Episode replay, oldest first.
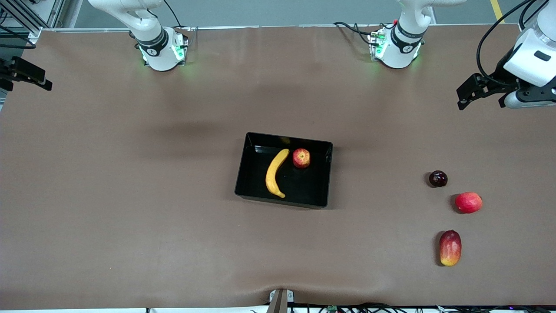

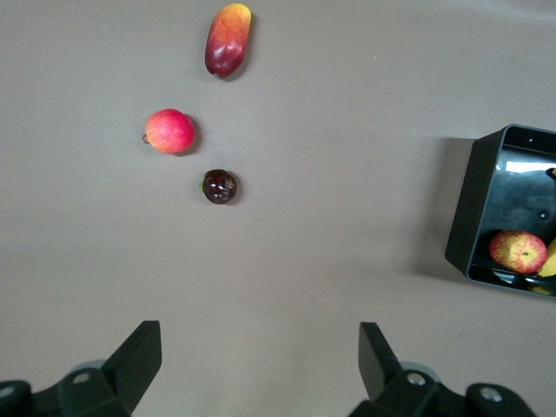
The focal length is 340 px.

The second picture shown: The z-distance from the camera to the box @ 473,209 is 53.2 cm.
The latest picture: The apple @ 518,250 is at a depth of 53.6 cm.
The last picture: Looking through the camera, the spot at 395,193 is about 60.3 cm away.
